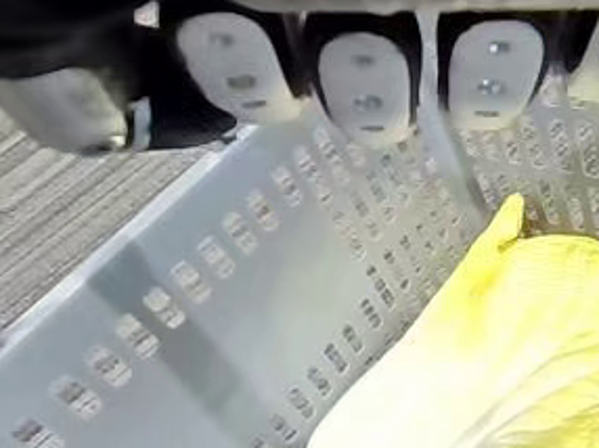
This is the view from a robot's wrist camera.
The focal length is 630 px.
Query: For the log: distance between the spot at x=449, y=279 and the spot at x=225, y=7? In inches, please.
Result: 11.0 inches
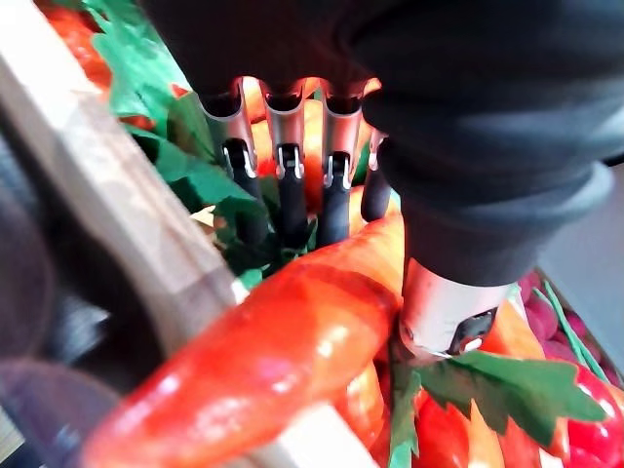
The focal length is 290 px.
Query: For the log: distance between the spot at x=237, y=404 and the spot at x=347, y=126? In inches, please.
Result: 3.6 inches
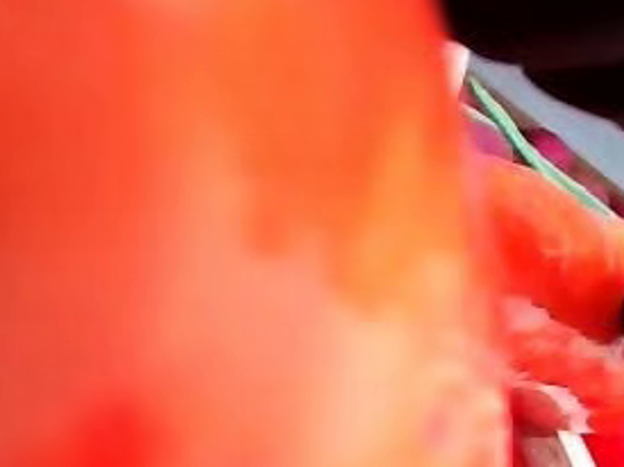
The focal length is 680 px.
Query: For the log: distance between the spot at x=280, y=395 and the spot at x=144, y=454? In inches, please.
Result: 0.6 inches
